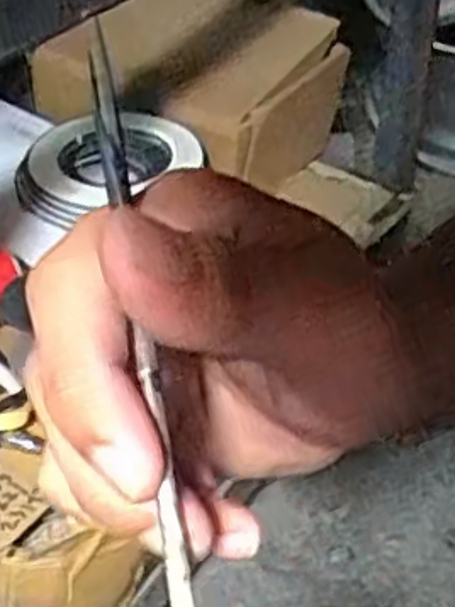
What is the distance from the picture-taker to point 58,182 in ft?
2.379

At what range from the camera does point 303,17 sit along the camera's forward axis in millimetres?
858

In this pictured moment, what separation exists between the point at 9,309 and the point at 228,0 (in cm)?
37.6

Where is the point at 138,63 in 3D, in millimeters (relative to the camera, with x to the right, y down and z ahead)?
(-76, -199, 815)

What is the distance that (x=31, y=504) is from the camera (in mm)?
574

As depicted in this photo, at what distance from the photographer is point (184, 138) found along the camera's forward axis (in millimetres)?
766

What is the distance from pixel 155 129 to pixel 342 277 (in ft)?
1.863

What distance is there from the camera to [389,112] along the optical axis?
1.027 metres

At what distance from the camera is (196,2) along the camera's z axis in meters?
0.832

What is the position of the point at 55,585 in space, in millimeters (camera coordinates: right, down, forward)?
(-125, 205, 659)

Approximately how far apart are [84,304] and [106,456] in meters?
0.030

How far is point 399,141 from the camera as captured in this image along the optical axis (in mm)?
1081

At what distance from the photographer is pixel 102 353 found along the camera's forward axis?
180 millimetres

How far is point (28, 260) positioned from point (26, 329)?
93mm

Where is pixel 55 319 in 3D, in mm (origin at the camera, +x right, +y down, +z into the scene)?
(-34, 3, 183)

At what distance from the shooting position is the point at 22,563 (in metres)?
0.623
